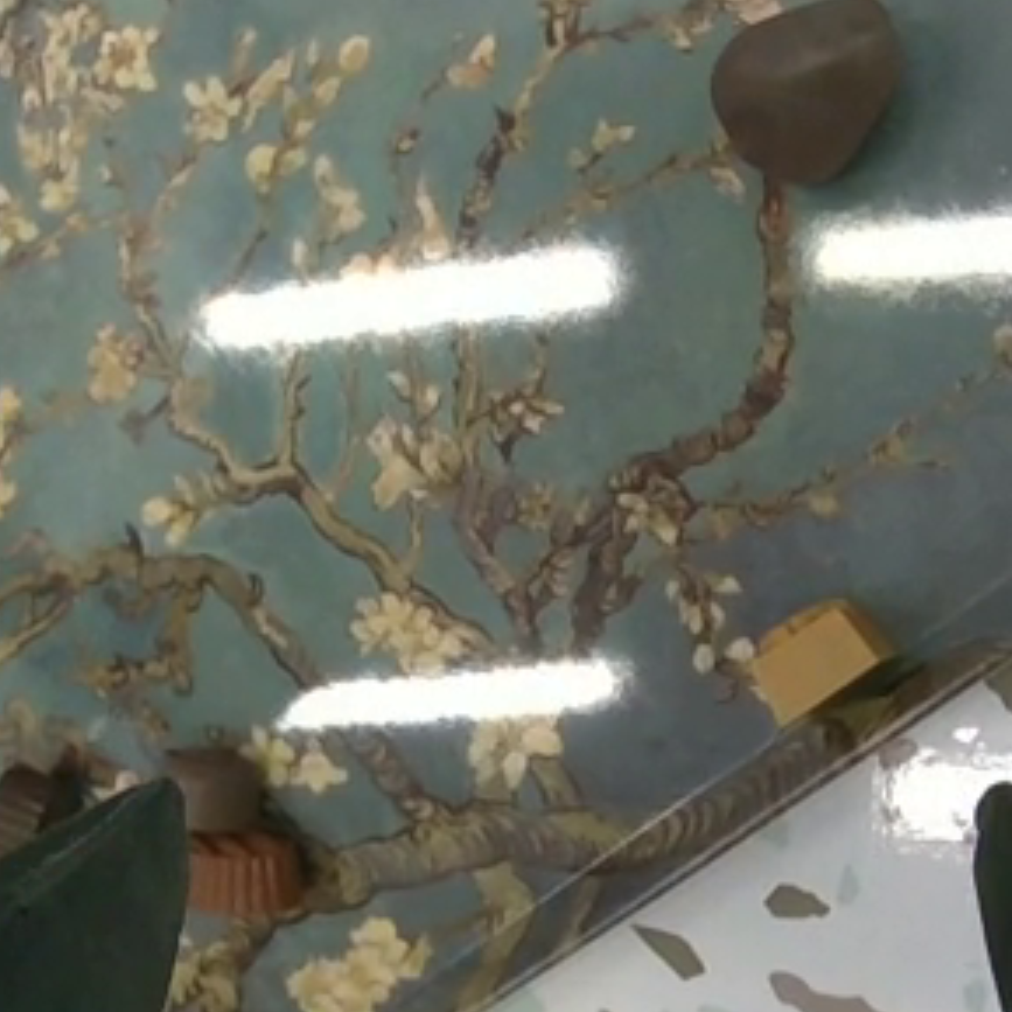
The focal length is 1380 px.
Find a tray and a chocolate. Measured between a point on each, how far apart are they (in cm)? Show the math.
Tray: at (194, 288), depth: about 31.7 cm
Chocolate: at (810, 78), depth: about 23.5 cm
Offset across the image: about 13.0 cm
Depth offset = 31.7 - 23.5 = 8.2 cm
Total distance = sqrt(offset across the image^2 + depth offset^2) = sqrt(13.0^2 + 8.2^2) = 15.4 cm
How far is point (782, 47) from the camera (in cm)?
23.7
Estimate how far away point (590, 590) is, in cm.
29.2
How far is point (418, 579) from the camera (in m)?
0.306
